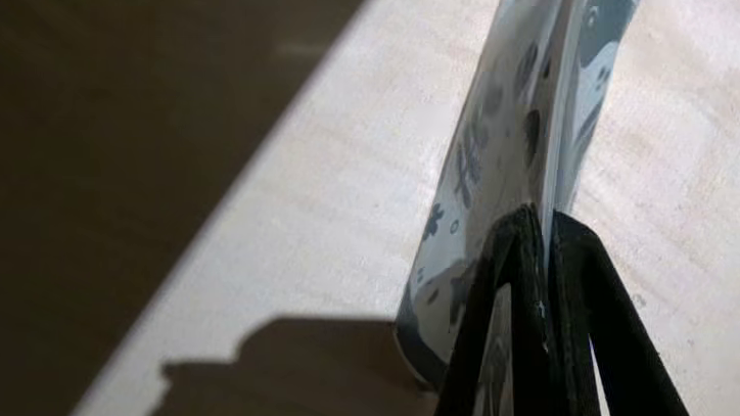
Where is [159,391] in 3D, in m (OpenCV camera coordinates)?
(-0.058, 0.052, 0.196)

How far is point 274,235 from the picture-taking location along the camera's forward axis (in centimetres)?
20.8

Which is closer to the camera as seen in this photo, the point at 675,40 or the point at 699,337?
the point at 699,337

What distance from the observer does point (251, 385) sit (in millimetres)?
198

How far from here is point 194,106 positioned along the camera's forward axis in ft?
0.71

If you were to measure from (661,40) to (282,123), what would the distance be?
0.14 meters

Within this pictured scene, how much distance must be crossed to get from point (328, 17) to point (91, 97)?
75 mm

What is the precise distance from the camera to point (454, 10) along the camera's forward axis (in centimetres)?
22.7

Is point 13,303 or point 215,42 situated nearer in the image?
point 13,303

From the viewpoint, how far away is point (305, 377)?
7.84 inches

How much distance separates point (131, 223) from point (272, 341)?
53 millimetres

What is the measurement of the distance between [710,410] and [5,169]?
0.23 m

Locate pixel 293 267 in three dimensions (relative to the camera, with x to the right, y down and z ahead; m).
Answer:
(-0.022, 0.018, 0.206)

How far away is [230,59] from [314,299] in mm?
79

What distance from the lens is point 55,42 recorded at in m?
0.22

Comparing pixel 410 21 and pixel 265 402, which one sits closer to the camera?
pixel 265 402

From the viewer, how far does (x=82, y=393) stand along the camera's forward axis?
7.70 inches

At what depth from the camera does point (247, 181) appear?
211 millimetres

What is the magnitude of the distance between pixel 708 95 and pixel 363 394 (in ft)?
0.52

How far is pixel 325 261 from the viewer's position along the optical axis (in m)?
0.21

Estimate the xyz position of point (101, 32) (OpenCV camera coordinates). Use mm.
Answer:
(-79, -52, 220)
